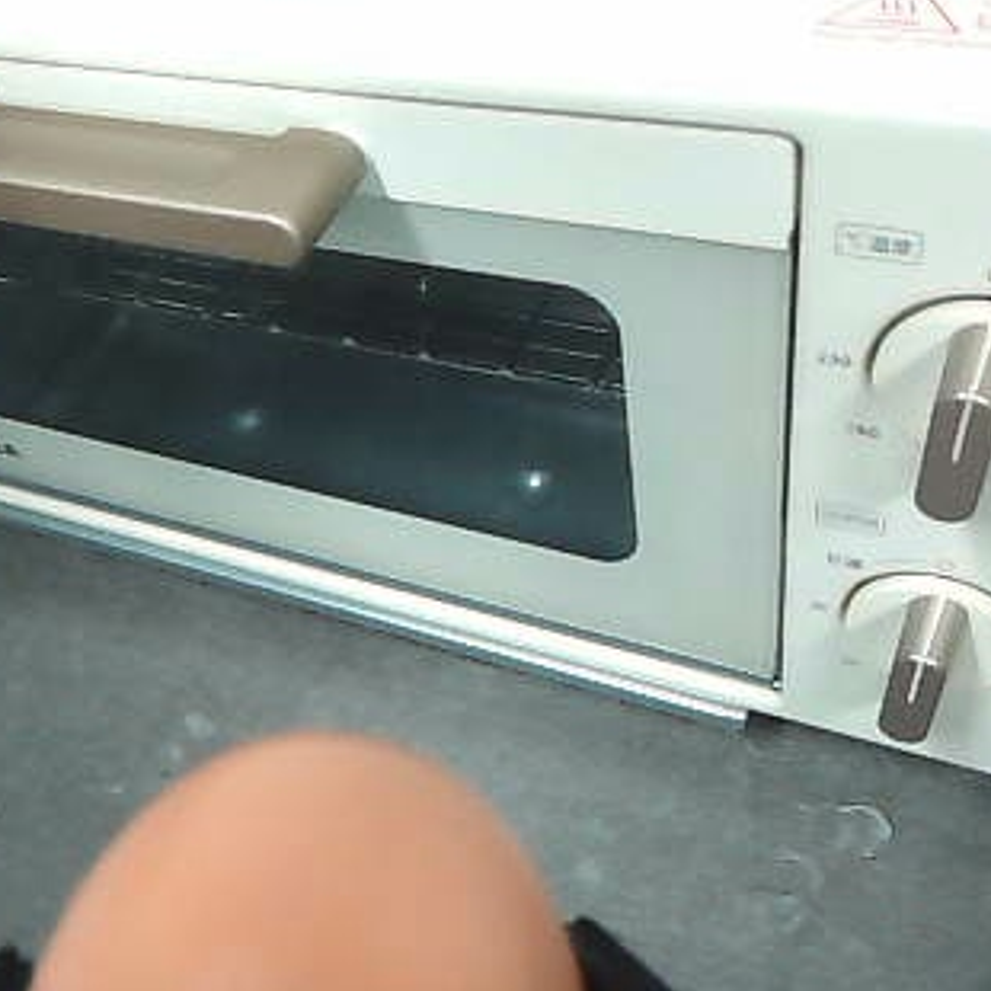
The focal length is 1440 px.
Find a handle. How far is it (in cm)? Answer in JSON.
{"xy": [151, 183], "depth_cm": 28.2}
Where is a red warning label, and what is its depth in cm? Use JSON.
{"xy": [906, 7], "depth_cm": 23.1}
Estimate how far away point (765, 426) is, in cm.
28.5
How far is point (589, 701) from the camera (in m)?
0.41
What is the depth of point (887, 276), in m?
0.24
